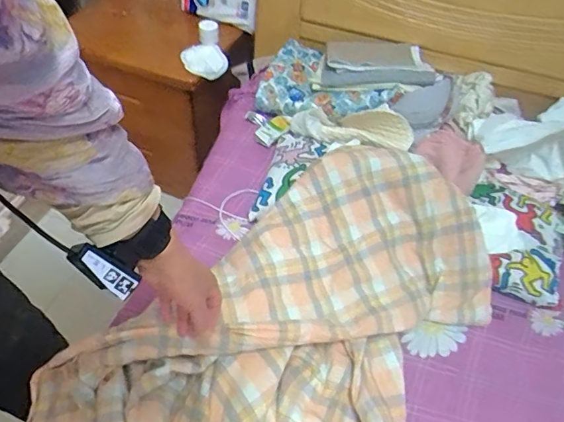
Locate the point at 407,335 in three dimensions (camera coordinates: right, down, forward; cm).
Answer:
(21.4, 21.2, 76.1)

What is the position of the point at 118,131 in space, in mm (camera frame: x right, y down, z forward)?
(-149, -72, 418)

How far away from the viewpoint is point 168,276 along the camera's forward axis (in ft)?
1.66

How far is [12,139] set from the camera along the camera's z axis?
332mm

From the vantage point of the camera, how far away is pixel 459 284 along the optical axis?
0.80m

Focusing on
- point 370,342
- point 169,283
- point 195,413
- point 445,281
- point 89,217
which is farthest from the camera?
point 445,281

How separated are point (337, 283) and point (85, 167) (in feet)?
1.58

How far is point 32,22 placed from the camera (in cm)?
26.9

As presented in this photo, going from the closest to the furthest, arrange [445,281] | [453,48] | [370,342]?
[370,342] < [445,281] < [453,48]

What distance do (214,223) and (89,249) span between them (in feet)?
1.47

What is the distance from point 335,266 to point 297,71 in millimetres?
557

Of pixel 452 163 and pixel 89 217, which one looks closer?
pixel 89 217

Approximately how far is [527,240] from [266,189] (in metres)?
0.51

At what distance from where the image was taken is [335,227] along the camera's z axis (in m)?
0.81

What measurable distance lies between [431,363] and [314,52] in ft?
2.58

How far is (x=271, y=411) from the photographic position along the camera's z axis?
0.61 meters

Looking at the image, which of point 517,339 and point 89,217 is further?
point 517,339

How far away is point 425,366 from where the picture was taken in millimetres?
742

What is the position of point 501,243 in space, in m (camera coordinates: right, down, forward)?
(0.404, 0.061, 0.814)

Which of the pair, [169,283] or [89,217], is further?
[169,283]

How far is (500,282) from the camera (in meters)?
0.81

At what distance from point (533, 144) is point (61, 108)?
2.943 ft

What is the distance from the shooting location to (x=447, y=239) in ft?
2.64
